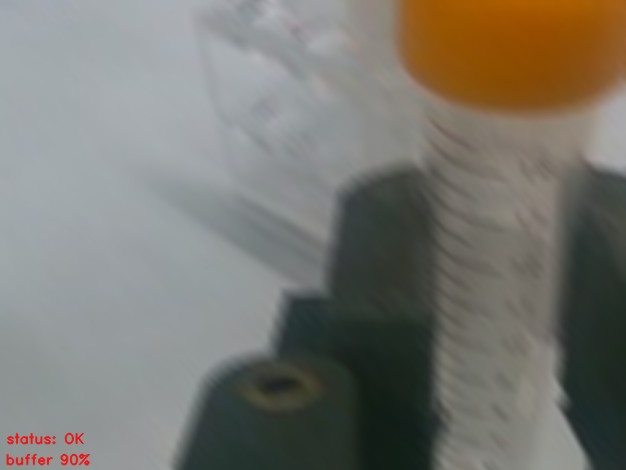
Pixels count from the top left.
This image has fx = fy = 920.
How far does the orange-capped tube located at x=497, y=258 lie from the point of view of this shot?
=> about 0.081 m
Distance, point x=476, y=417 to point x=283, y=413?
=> about 0.036 m
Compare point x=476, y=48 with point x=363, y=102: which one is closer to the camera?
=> point x=476, y=48
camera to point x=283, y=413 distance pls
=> about 0.069 m
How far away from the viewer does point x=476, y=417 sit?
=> about 0.099 m
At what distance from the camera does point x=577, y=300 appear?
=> about 0.090 m
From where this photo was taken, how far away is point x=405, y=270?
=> about 0.080 m
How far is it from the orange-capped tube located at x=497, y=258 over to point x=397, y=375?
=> about 0.015 m
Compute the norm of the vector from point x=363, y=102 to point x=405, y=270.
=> about 0.179 m
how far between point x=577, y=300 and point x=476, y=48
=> about 0.037 m
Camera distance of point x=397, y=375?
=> about 0.076 m
